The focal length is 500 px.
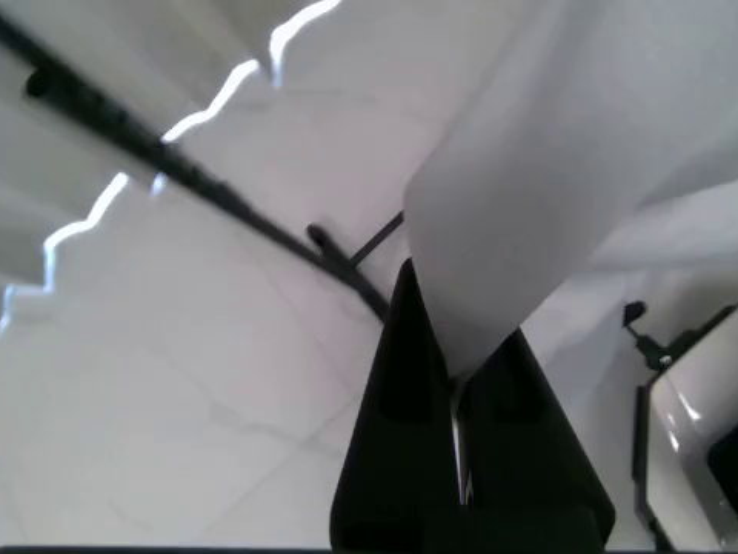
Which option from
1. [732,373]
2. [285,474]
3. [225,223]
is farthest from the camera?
[225,223]

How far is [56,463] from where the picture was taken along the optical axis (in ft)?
3.875

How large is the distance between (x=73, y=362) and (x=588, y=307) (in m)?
1.178

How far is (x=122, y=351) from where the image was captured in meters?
1.202

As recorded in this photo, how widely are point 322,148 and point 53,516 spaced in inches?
40.59

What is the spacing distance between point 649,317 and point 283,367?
722mm

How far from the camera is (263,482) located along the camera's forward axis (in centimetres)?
102.1

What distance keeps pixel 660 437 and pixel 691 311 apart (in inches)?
13.08

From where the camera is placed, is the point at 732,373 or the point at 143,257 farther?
the point at 143,257

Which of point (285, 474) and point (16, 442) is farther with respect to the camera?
point (16, 442)

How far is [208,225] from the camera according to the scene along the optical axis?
47.92 inches

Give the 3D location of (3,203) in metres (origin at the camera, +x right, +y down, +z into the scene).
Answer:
(-0.818, -0.164, 1.159)

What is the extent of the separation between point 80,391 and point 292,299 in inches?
22.51

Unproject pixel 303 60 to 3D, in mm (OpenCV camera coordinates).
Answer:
(-160, -537, 1250)

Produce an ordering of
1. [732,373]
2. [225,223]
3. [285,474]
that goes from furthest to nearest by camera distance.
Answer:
[225,223] > [285,474] > [732,373]

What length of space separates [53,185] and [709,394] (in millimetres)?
1364

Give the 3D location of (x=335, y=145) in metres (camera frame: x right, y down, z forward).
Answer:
(-0.074, -0.304, 1.162)

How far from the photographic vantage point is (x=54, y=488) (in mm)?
1167

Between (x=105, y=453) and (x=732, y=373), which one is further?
(x=105, y=453)

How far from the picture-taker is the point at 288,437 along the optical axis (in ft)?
3.374

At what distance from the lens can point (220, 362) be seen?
1116 millimetres

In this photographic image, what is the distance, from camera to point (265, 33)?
1218 millimetres

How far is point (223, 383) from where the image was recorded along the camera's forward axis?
1.102 metres
